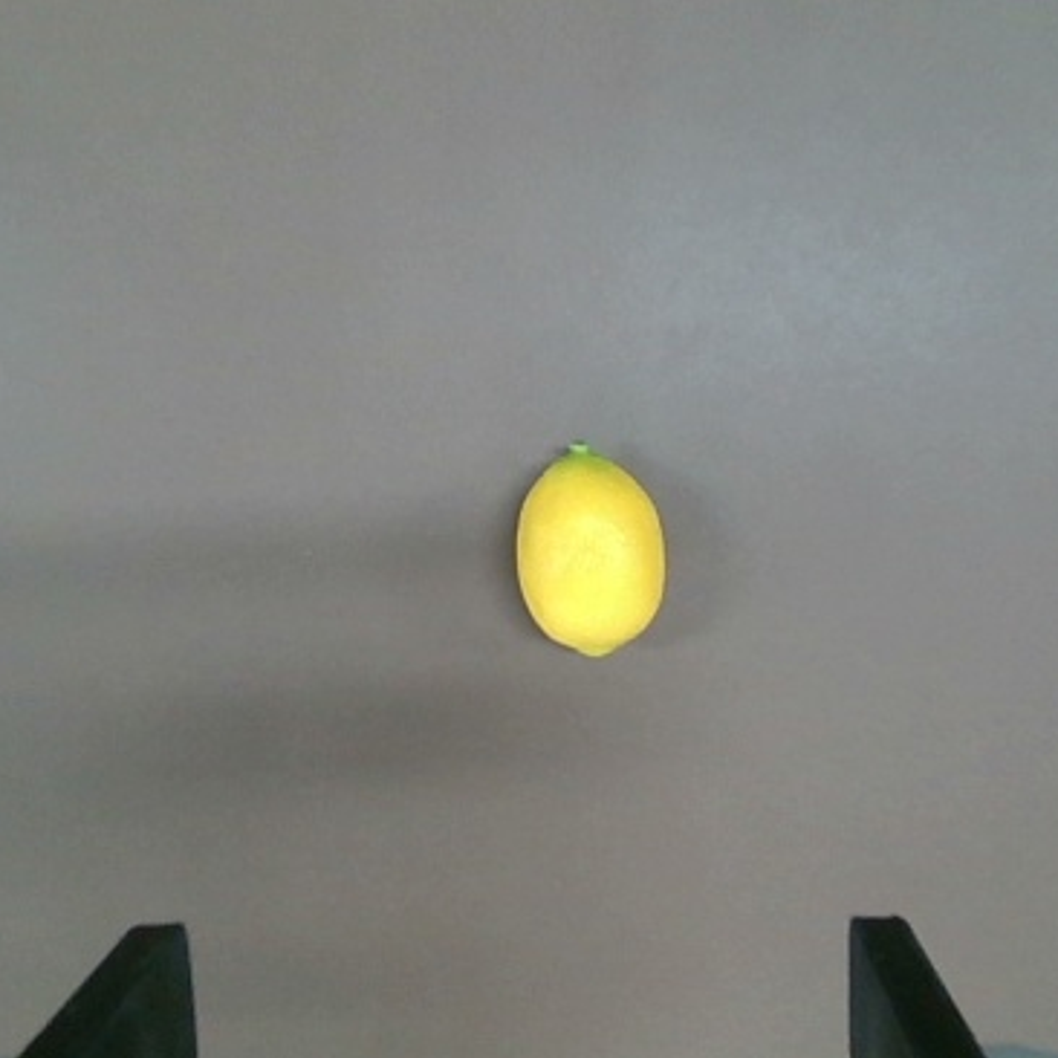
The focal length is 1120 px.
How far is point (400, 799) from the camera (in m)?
0.56
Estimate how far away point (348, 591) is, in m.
0.55
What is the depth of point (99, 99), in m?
0.51
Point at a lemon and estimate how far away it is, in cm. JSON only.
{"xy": [594, 544], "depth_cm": 48.4}
